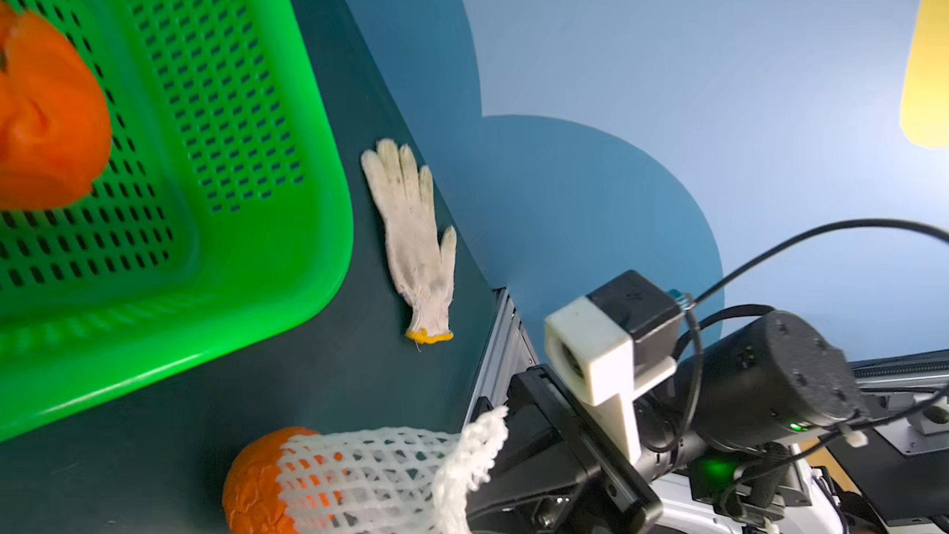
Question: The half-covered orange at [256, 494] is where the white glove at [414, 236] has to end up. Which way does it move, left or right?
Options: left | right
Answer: left

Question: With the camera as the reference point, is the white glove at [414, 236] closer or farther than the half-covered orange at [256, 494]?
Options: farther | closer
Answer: farther

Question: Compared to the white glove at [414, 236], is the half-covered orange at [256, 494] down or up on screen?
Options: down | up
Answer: down

